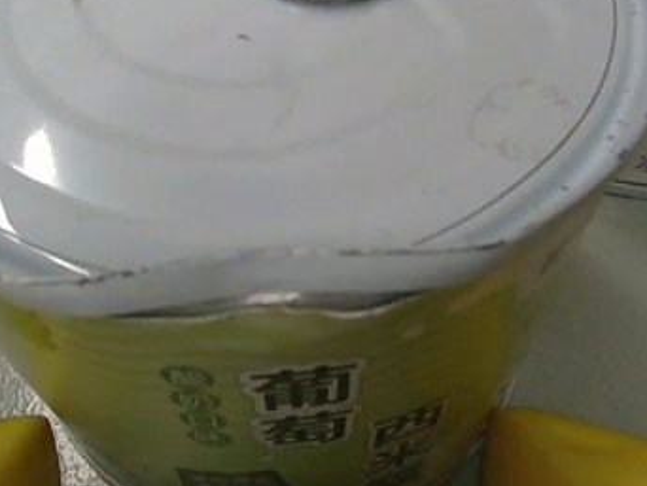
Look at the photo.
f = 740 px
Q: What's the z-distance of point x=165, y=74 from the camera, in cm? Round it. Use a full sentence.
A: Looking through the camera, point x=165, y=74 is about 6 cm away.
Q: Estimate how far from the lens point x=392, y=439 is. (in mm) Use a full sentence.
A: Point x=392, y=439 sits 71 mm from the camera.
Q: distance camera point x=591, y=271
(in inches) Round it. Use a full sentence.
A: The depth of point x=591, y=271 is 5 in.
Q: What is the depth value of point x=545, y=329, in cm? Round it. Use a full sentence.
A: From the lens, point x=545, y=329 is about 11 cm away.
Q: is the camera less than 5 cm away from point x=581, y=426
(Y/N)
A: N
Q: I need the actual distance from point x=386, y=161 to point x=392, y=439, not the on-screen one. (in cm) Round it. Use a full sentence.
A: distance from point x=386, y=161 to point x=392, y=439 is roughly 3 cm
